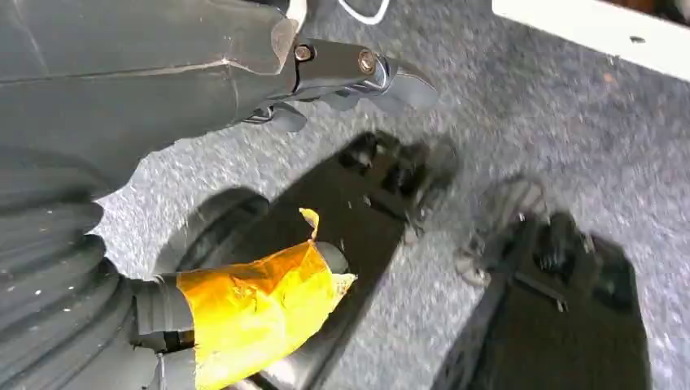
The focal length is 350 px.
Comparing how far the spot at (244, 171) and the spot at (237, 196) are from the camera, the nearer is the spot at (237, 196).
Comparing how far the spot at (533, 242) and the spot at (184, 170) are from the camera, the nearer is the spot at (533, 242).
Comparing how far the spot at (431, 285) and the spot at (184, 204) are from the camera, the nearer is the spot at (431, 285).
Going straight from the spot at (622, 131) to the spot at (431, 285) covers 0.414 m.
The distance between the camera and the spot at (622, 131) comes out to 0.523 m.
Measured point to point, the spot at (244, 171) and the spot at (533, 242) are 0.689 m apart.
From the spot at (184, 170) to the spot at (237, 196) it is 0.704 m.
